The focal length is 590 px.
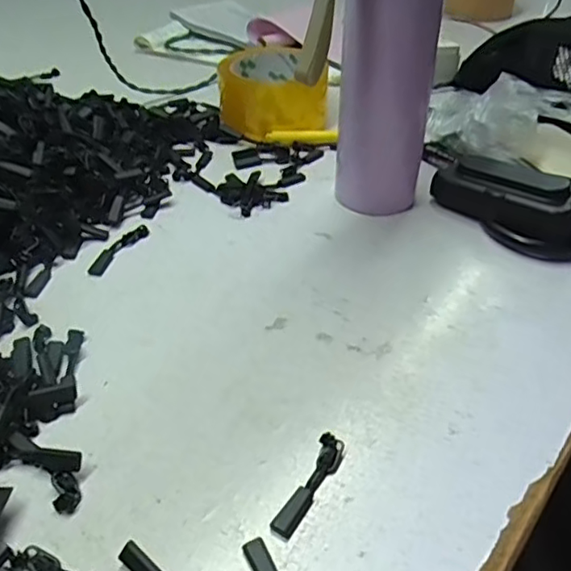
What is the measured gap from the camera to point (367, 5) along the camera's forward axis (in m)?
0.367

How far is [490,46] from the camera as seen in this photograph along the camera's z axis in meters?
0.613

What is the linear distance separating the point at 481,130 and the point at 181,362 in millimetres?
320

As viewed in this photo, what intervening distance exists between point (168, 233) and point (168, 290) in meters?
0.065

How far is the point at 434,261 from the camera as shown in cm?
41.1

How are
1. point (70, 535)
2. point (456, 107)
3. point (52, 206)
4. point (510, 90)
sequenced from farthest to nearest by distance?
point (456, 107), point (510, 90), point (52, 206), point (70, 535)

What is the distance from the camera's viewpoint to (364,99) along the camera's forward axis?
0.423 m

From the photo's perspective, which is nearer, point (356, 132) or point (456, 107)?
point (356, 132)

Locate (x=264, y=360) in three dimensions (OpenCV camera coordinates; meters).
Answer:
(-0.012, 0.043, 0.341)

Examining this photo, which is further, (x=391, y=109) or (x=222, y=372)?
(x=391, y=109)

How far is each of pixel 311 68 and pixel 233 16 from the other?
0.528 meters

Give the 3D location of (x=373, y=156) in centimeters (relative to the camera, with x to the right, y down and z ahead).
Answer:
(6.7, -9.7, 44.9)

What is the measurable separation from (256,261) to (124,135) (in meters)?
0.189

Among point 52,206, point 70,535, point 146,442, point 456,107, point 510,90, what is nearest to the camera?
point 70,535

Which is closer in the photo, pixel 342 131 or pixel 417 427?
pixel 417 427

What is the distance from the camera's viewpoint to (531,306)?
1.244 feet

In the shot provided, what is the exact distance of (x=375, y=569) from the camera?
24.9 centimetres

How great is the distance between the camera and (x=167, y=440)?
0.988 ft

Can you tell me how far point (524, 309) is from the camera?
376 mm

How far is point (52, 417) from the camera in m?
0.308

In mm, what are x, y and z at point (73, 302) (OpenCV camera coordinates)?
(-135, 11, 377)

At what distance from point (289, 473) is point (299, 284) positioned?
0.143 meters

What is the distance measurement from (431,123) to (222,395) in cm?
35.6
